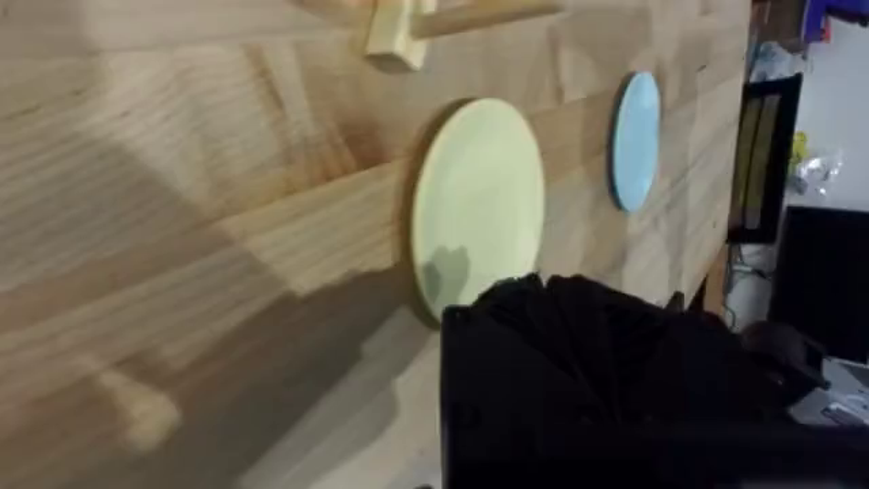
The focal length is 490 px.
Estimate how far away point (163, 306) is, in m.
0.13
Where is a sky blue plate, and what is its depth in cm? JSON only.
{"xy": [636, 140], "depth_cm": 41.7}
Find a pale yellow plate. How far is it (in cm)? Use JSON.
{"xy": [478, 204], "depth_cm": 24.3}
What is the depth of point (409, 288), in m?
0.21
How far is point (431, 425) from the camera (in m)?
0.24
